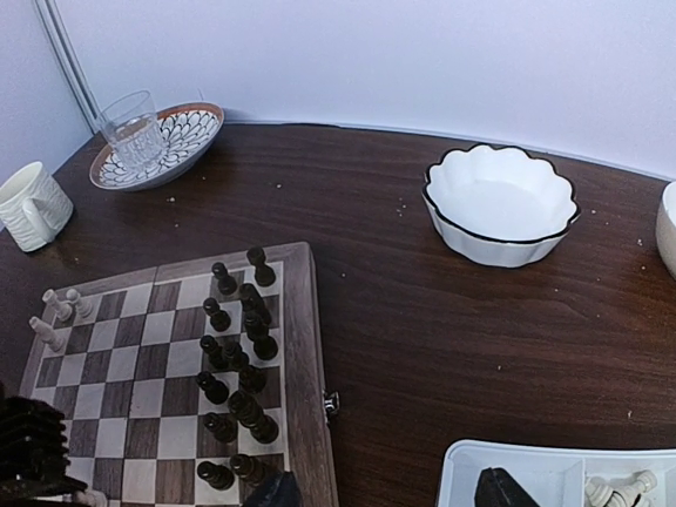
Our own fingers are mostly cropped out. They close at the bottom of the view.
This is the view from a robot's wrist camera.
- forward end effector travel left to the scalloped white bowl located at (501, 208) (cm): 30
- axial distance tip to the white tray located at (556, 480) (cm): 8
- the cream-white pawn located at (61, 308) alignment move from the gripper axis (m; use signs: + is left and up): +0.30, -0.05
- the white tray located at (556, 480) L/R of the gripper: right
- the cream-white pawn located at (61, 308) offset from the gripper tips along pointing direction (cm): 19
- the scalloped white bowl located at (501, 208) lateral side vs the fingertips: right
